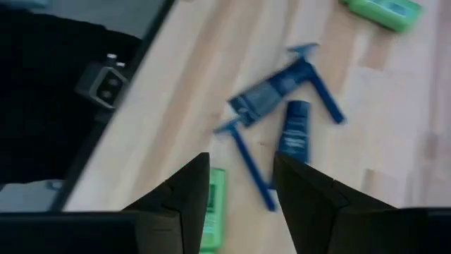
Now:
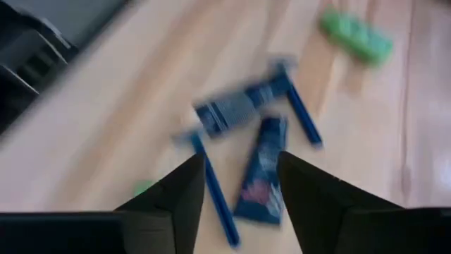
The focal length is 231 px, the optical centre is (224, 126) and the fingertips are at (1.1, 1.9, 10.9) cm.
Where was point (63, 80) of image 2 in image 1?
[126, 93]
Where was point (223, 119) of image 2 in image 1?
[254, 109]
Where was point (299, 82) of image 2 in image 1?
[321, 65]
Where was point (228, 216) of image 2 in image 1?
[264, 187]
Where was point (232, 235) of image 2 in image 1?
[269, 201]
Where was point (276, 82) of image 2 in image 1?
[297, 71]
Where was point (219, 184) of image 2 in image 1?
[256, 164]
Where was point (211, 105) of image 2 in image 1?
[241, 98]
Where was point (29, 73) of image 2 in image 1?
[105, 95]
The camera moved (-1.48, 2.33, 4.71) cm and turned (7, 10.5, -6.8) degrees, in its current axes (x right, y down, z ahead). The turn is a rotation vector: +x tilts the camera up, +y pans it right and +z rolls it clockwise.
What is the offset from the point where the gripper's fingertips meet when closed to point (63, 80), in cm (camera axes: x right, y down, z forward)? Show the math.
Match in image 1: (126, 93)
Lens distortion: small
Corrected for the turn = (126, 93) rotated by (-7, -10.5, 6.8) degrees = (77, 105)
Disparity in y = 105 - 80 = 25 px
Pixels from centre = 105 - 126 = -21 px
Depth = (focal length * move down - pixels from centre * move ahead) / disparity = (231 * 2.33 - (-21) * 4.71) / 25 = (538.23 - (-98.91)) / 25 = 637.14 / 25 = 25.5 cm
Right of the camera ≈ -18.0 cm
Down from the camera ≈ -5.1 cm
Offset = (right, down, depth) - fingertips = (-18.0, -5.1, 25.5) - (1.1, 1.9, 10.9) = (-19.1, -7.0, 14.6) cm
Would the fingertips close on that exact spot? no
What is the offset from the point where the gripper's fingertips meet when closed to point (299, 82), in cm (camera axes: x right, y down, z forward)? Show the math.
Match in image 1: (321, 65)
Lens distortion: small
Corrected for the turn = (321, 65) rotated by (-7, -10.5, 6.8) degrees = (277, 105)
Disparity in y = 105 - 82 = 23 px
Pixels from centre = 105 - 126 = -21 px
Depth = (focal length * move down - pixels from centre * move ahead) / disparity = (231 * 2.33 - (-21) * 4.71) / 23 = (538.23 - (-98.91)) / 23 = 637.14 / 23 = 27.7 cm
Right of the camera = (x - centre x) * depth / focal length = (299 - 224) * 27.7 / 231 = 9.0 cm
Down from the camera = (y - centre y) * depth / focal length = (82 - 126) * 27.7 / 231 = -5.3 cm
Offset = (right, down, depth) - fingertips = (9.0, -5.3, 27.7) - (1.1, 1.9, 10.9) = (7.9, -7.2, 16.8) cm
Would the fingertips close on that exact spot? no
